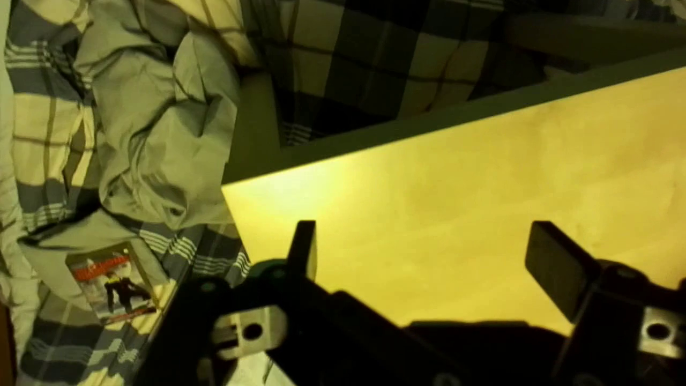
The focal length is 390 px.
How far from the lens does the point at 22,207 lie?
0.708 meters

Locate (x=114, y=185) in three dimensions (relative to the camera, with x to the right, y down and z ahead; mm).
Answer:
(-394, -17, 675)

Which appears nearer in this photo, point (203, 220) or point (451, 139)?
point (451, 139)

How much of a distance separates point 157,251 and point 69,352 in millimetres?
315

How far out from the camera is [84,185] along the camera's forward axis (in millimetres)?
721

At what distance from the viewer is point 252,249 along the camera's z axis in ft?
1.133

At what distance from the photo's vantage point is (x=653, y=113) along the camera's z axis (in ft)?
1.163

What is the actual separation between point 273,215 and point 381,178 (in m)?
0.098

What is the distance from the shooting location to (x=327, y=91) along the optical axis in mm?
712

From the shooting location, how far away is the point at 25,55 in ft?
1.958

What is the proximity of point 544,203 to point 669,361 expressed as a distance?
28.9cm

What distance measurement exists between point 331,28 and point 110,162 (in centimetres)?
43.5

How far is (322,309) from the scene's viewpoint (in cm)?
9.2

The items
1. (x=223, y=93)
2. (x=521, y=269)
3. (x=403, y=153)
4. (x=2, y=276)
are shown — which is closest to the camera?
(x=403, y=153)

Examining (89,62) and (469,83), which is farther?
(469,83)

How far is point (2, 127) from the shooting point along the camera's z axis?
64.9 centimetres

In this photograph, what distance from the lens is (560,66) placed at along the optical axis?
0.745 metres

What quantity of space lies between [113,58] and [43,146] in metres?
0.216

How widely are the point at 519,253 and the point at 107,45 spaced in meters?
0.642

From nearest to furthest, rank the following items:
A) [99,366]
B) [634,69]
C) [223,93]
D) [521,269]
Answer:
[634,69] → [521,269] → [223,93] → [99,366]

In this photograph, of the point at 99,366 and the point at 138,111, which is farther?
the point at 99,366

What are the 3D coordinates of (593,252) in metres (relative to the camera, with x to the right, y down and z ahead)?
(0.269, 0.063, 0.426)

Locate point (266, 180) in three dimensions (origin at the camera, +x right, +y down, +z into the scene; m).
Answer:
(-0.064, -0.011, 0.319)
